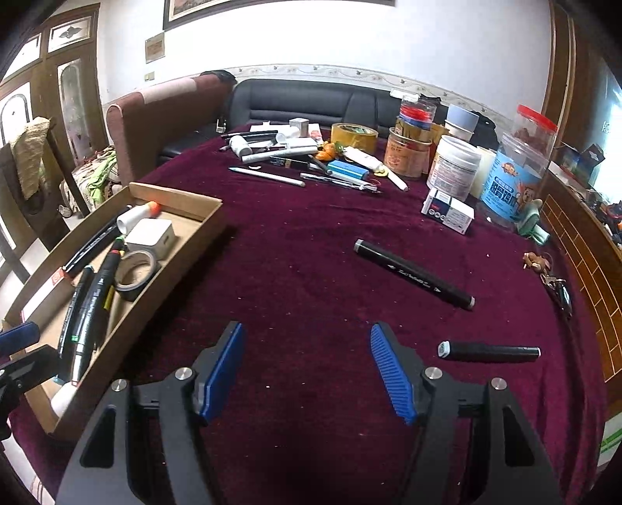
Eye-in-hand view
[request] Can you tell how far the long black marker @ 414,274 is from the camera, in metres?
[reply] ~0.229 metres.
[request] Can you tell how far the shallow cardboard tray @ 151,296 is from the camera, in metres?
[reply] ~0.171 metres.
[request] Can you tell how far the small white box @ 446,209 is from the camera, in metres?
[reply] ~0.299 metres.
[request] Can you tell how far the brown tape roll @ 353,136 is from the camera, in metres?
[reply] ~0.445 metres.
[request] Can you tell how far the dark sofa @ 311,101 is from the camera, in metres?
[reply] ~1.199 metres.
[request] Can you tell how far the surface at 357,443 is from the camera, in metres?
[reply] ~0.128 metres.
